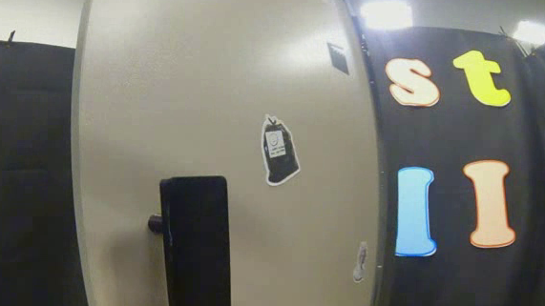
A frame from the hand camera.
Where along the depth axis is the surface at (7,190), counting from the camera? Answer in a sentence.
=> The depth at the surface at (7,190) is 0.807 m.
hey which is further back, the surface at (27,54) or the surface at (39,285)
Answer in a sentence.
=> Given the surface at (27,54) and the surface at (39,285), the farther one from the lens is the surface at (27,54).
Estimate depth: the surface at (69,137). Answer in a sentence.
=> Relative to the camera, the surface at (69,137) sits at a depth of 1.052 m.
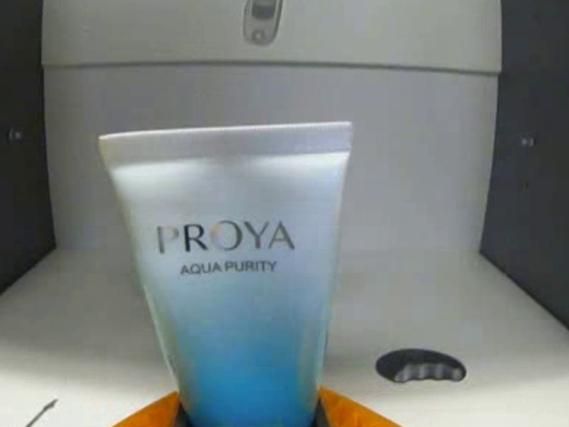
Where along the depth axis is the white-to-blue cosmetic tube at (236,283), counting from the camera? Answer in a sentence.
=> The depth at the white-to-blue cosmetic tube at (236,283) is 0.090 m.
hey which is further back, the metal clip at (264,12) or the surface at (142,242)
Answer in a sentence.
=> Given the metal clip at (264,12) and the surface at (142,242), the farther one from the lens is the metal clip at (264,12).
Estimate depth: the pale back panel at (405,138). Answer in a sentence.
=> Relative to the camera, the pale back panel at (405,138) sits at a depth of 0.327 m.
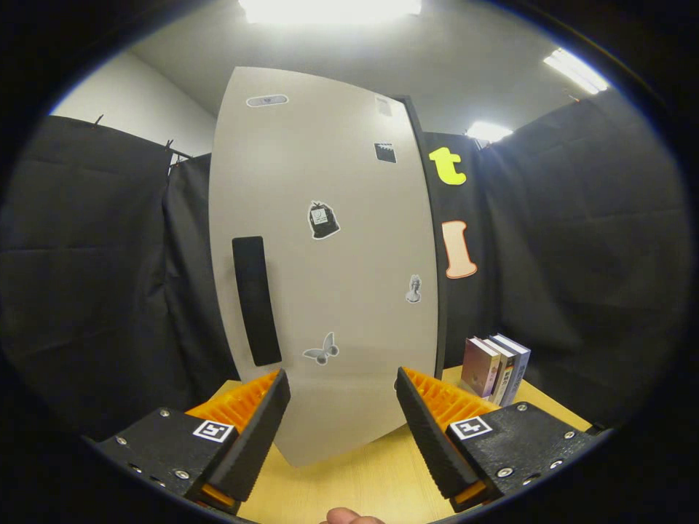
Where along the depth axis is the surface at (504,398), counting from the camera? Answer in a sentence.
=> The depth at the surface at (504,398) is 0.466 m.
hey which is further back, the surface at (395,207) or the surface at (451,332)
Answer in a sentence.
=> Given the surface at (395,207) and the surface at (451,332), the farther one from the lens is the surface at (451,332).
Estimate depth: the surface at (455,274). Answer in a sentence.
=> Relative to the camera, the surface at (455,274) sits at a depth of 1.039 m.
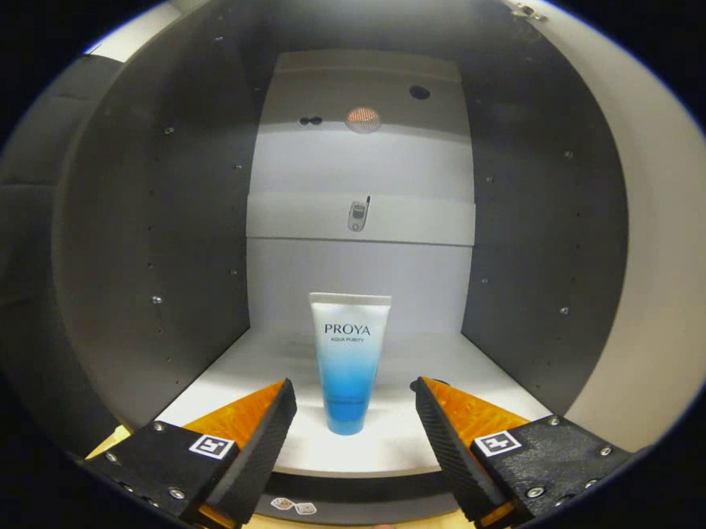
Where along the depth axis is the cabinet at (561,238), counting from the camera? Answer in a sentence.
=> The depth at the cabinet at (561,238) is 0.180 m.
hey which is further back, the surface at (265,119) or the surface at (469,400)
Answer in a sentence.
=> Given the surface at (265,119) and the surface at (469,400), the farther one from the lens is the surface at (265,119).
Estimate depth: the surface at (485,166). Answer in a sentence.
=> Relative to the camera, the surface at (485,166) sits at a depth of 0.319 m.
